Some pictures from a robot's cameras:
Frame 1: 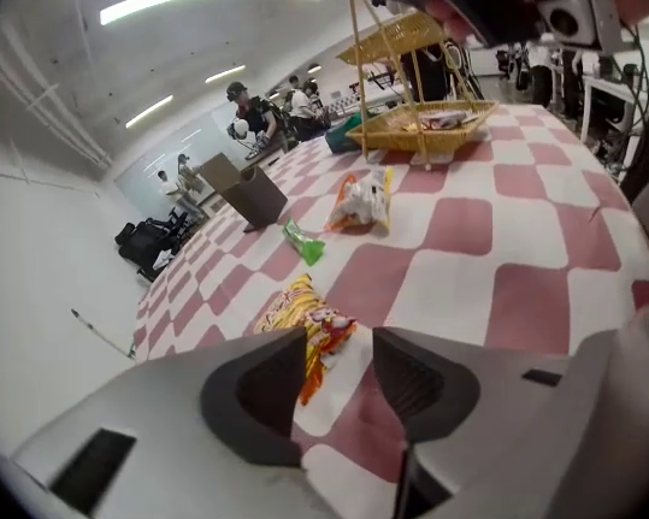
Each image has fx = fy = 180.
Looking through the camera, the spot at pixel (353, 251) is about 0.200m away.
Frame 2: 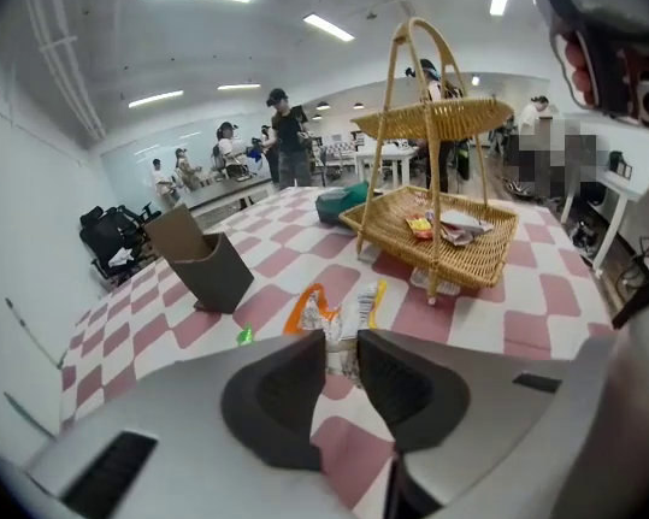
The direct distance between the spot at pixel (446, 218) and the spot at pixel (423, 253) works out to 0.135m.
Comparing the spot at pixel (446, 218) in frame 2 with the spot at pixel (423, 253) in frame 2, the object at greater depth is the spot at pixel (446, 218) in frame 2.
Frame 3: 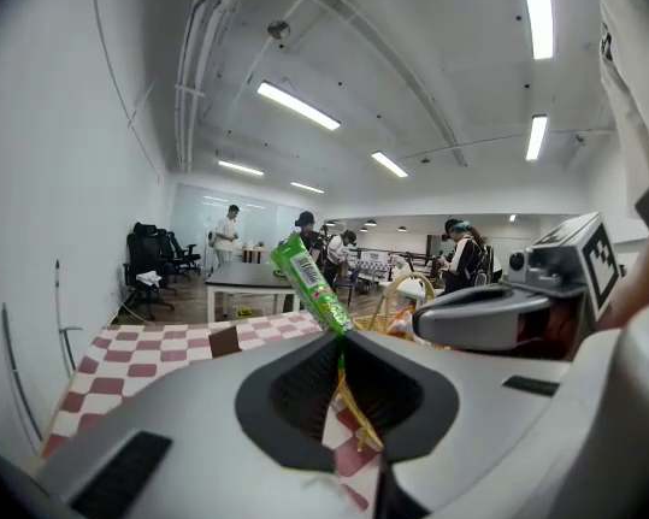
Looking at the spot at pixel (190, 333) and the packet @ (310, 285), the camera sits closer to the packet @ (310, 285).
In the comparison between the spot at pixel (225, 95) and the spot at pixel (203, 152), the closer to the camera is the spot at pixel (225, 95).
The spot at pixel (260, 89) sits 1.449m from the camera.
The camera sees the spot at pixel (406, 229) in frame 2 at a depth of 0.312m.
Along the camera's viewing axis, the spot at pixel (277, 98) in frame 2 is 1.281m out.
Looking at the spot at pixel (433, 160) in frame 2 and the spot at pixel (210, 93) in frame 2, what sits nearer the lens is the spot at pixel (433, 160) in frame 2.
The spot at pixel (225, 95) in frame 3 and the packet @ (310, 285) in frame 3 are 4.070m apart.
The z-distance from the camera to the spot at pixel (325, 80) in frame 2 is 3.224m.
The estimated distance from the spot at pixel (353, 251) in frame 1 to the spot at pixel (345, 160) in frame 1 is 0.301m.
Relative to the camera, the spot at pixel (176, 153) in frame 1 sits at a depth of 3.425m.
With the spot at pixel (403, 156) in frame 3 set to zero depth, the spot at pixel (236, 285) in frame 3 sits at -2.247m.
